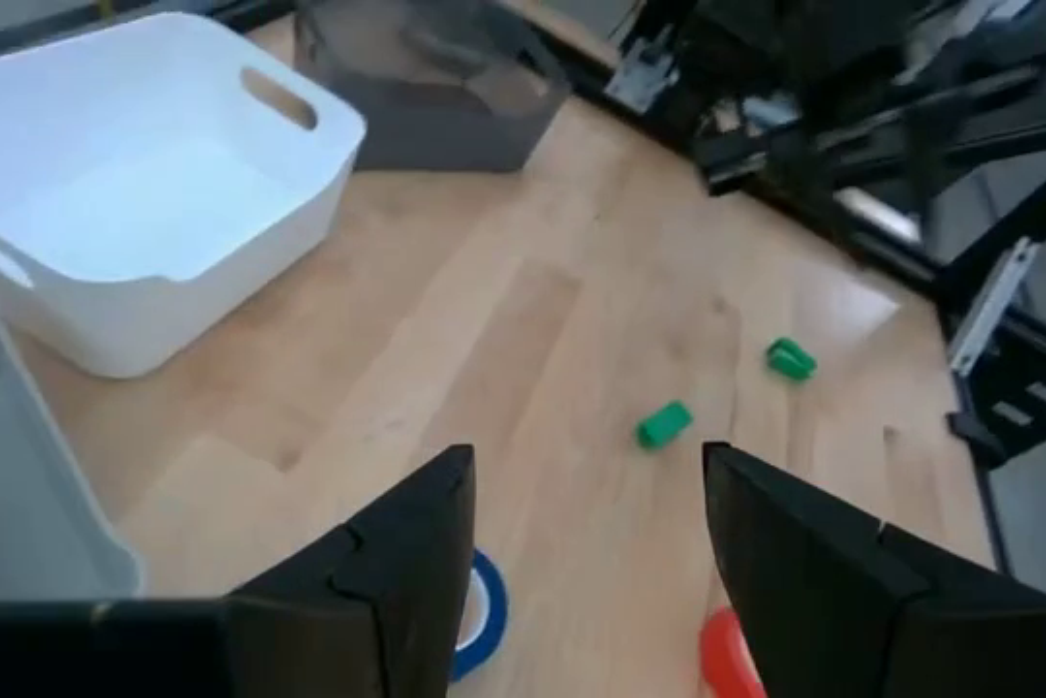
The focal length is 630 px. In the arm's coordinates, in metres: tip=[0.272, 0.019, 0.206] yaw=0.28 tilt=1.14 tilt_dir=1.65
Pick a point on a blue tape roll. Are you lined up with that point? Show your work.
Blue tape roll: pixel (477, 650)
Where the gripper would land, going straight down: below the image
Gap right in the image ≈ 0.044 m
Gap up in the image ≈ 0.029 m
Image right, in the arm's axes = (cos(yaw), sin(yaw)) = (cos(0.28), sin(0.28)) = (0.961, 0.276)
Image up, in the arm's axes = (-sin(yaw), cos(yaw)) = (-0.276, 0.961)
Move = gap right × image right + gap up × image up = 0.044 × (0.961, 0.276) + 0.029 × (-0.276, 0.961) = (0.034, 0.040) m
Target = tip + move = (0.272, 0.019) + (0.034, 0.040) = (0.306, 0.059) m
Length of the move = √(0.034² + 0.040²) = 0.052 m
Lined up (within 0.02 m)? 0.052 ≥ 0.02, so no
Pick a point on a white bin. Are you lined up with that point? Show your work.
White bin: pixel (138, 190)
Where the gripper would land, going straight down: below the image
Gap right in the image ≈ -0.181 m
Gap up in the image ≈ 0.267 m
Image right, in the arm's axes = (cos(yaw), sin(yaw)) = (cos(0.28), sin(0.28)) = (0.961, 0.276)
Image up, in the arm's axes = (-sin(yaw), cos(yaw)) = (-0.276, 0.961)
Move = gap right × image right + gap up × image up = -0.181 × (0.961, 0.276) + 0.267 × (-0.276, 0.961) = (-0.248, 0.207) m
Target = tip + move = (0.272, 0.019) + (-0.248, 0.207) = (0.024, 0.226) m
Length of the move = √((-0.248)² + 0.207²) = 0.323 m
Lined up (within 0.02 m)? 0.323 ≥ 0.02, so no
